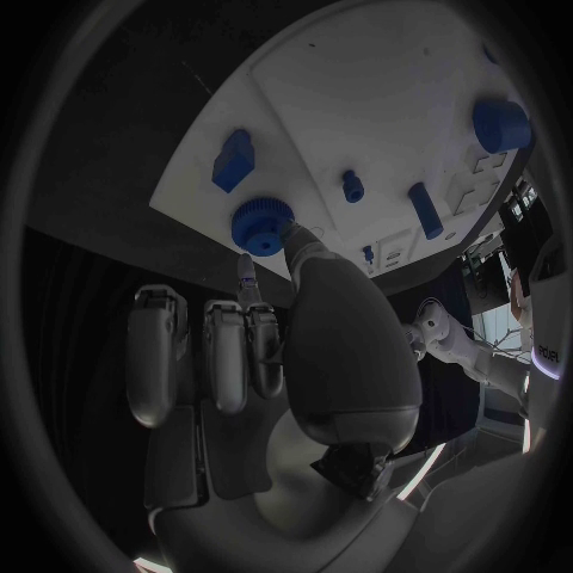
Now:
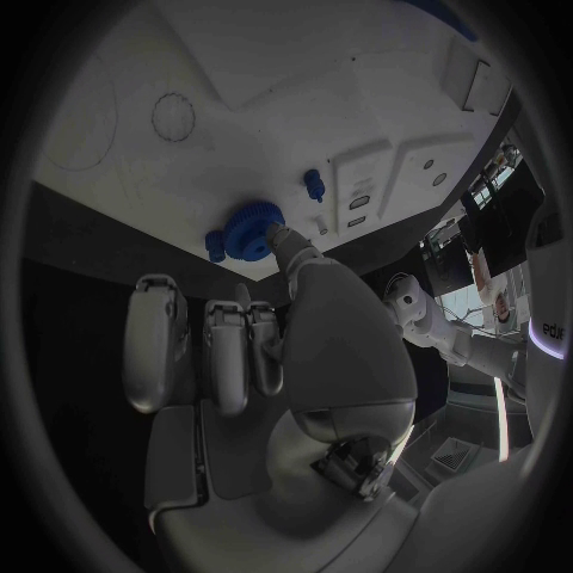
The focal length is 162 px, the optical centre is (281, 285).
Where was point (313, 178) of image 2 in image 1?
moved
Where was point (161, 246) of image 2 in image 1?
[275, 276]
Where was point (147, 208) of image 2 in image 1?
[281, 261]
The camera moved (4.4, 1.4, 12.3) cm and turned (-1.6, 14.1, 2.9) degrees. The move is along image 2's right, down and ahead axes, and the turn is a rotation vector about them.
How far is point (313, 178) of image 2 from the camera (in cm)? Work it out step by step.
Match in image 1: it moved, so can't triangulate
Depth by eye ≈ 11.1 cm
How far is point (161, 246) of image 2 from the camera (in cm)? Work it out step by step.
Match in image 1: (275, 276)
Lens distortion: too large to triangulate
Depth by eye ≈ 13.2 cm
